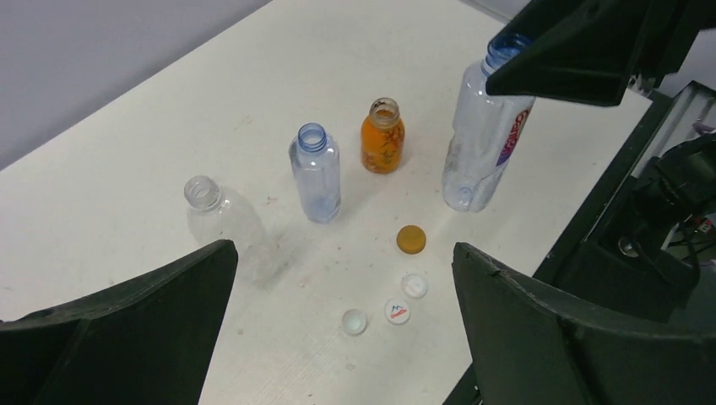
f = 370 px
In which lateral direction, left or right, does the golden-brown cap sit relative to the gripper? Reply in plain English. To center on the golden-brown cap, the arm must translate right.
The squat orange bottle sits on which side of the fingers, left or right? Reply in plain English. Relative to the end effector, the squat orange bottle falls on the right.
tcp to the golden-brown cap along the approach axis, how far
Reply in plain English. The approach depth from the fingertips to the golden-brown cap is about 0.206 meters.
